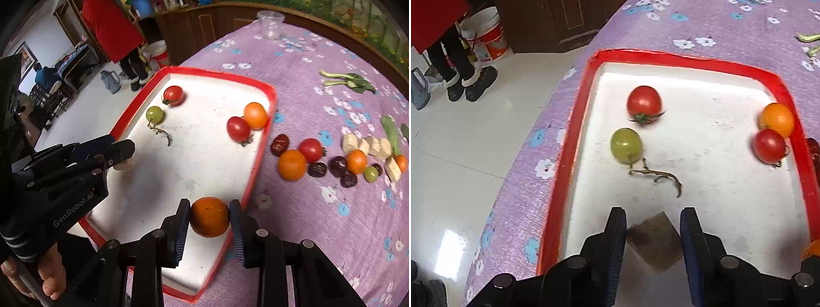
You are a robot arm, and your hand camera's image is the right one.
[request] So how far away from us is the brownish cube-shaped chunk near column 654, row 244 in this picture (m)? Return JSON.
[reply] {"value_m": 0.117}
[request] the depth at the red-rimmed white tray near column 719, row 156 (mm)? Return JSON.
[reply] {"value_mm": 215}
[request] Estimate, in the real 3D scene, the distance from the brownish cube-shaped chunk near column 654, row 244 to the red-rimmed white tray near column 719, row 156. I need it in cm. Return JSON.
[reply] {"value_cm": 12.1}
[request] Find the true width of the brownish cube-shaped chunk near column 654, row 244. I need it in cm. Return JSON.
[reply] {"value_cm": 2.3}
